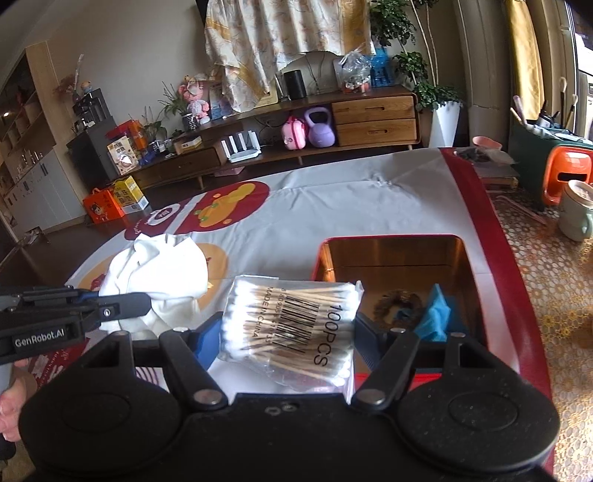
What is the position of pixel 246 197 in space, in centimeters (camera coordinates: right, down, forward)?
(-10.6, -13.2, 64.6)

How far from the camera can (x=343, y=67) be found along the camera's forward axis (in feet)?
4.622

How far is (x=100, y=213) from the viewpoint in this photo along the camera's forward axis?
2190 millimetres

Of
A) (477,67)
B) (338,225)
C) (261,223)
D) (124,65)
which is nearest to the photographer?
(338,225)

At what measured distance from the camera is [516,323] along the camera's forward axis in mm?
236

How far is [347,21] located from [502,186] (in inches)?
61.88

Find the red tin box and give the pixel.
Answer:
(393, 248)

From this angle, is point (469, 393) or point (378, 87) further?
point (378, 87)

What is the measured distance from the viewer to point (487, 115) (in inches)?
46.73

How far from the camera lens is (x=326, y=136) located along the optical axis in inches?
63.14

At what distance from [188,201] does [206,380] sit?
743mm

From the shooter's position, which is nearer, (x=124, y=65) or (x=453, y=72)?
(x=453, y=72)

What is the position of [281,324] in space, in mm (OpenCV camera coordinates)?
(-4, 34, 127)

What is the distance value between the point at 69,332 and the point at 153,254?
0.093 metres

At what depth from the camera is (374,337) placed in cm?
10.1

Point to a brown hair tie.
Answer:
[398, 306]

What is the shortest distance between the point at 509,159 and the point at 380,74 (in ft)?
4.978

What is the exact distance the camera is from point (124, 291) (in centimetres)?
17.0

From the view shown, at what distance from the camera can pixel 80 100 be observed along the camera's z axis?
1.762m
